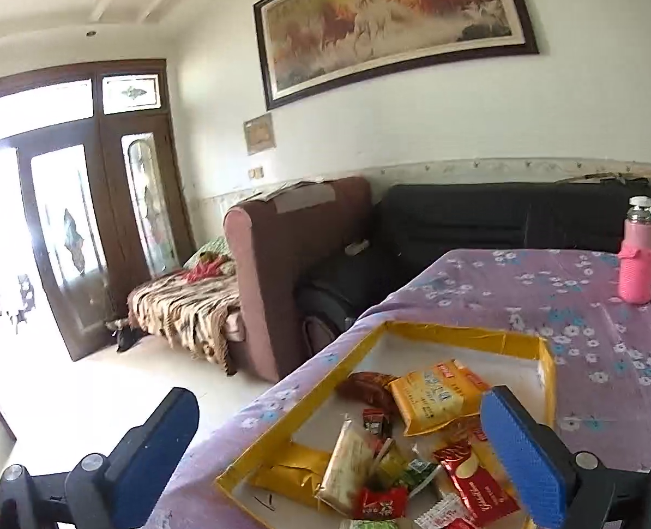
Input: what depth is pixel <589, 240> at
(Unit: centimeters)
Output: about 120.1 centimeters
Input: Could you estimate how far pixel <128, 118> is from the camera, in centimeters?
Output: about 262.7 centimeters
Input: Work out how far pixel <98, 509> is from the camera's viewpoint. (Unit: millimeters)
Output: about 43 millimeters
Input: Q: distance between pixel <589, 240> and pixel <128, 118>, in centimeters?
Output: about 366.4 centimeters
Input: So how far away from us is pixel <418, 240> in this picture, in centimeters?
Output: about 171.9 centimeters
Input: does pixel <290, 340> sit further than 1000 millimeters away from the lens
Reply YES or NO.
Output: YES
